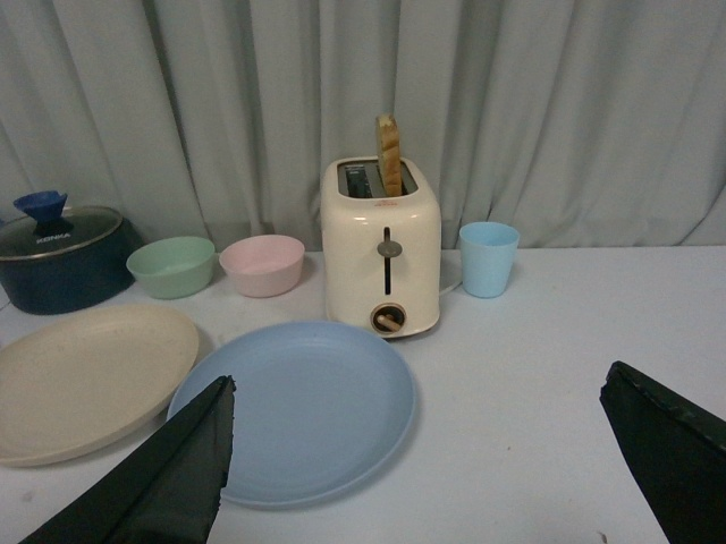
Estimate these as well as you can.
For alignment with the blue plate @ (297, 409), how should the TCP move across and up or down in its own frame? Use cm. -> It's 7.3 cm to the left and 26.2 cm down in the gripper's frame.
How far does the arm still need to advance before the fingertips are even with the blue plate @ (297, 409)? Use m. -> Estimated 0.240 m.
